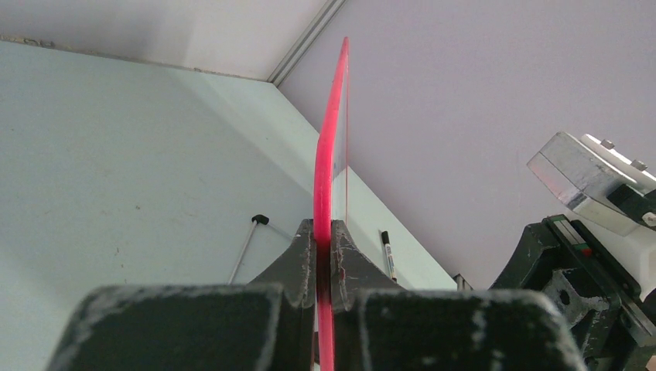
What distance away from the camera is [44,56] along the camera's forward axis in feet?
1.295

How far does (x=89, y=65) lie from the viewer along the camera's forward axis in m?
0.433

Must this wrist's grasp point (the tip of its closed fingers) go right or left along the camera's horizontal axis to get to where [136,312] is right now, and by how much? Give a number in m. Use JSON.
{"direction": "left", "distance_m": 0.018}

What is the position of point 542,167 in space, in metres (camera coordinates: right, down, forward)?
(0.104, -0.009, 0.162)

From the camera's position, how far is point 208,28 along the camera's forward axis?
60.8 centimetres

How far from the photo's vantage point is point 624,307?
0.520 feet

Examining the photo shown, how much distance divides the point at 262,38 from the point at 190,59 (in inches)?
7.34

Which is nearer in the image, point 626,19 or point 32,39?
point 32,39

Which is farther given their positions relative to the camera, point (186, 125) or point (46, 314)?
point (186, 125)

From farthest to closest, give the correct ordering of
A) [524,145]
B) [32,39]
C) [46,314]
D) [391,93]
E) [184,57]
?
[391,93], [524,145], [184,57], [32,39], [46,314]

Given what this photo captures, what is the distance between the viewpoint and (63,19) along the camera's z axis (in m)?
0.418

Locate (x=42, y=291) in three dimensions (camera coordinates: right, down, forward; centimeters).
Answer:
(-21.0, 7.7, 24.0)

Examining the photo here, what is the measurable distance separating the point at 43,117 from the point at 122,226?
0.480ft

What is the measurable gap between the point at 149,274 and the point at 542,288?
309 millimetres

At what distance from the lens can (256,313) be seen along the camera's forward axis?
34 mm

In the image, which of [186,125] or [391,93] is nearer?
[186,125]

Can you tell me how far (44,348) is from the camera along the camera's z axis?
0.221 metres

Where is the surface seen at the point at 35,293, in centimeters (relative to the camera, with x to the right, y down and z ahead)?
(-21.2, 7.7, 23.7)

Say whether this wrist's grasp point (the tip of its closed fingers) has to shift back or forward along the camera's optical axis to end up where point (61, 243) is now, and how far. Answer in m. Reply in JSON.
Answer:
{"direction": "forward", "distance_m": 0.121}

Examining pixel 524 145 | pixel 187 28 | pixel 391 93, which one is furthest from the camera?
pixel 391 93

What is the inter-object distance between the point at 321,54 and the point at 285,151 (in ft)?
1.139

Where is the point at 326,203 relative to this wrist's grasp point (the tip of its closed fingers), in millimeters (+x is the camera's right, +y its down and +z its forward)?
(0, -13, -33)

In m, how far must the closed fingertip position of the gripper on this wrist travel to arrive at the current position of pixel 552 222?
0.142

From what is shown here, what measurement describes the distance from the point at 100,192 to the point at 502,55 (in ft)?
2.581

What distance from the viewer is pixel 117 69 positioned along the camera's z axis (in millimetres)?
470

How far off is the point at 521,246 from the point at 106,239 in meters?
0.333

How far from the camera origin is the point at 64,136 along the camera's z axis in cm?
34.1
